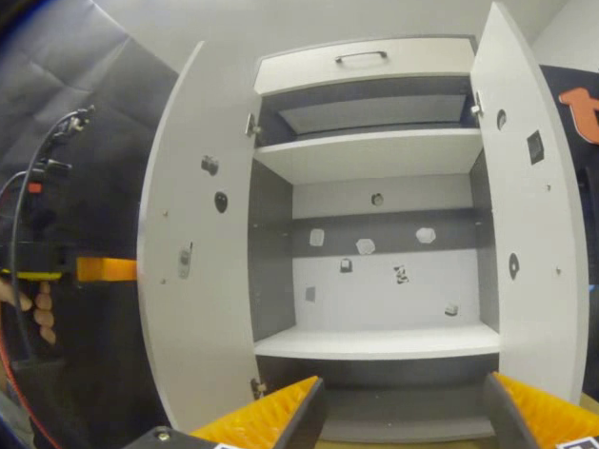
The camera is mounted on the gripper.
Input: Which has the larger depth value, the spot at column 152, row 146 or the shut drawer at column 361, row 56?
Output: Farther: the shut drawer at column 361, row 56
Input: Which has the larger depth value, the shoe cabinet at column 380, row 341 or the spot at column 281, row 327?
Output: Farther: the spot at column 281, row 327
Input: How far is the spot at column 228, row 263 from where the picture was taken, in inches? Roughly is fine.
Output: Roughly 20 in from the viewpoint.
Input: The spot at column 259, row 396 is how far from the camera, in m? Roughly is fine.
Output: 0.50 m or so.
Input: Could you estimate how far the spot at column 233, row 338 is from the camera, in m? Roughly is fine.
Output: Maybe 0.49 m.
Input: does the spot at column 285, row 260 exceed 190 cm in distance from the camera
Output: no
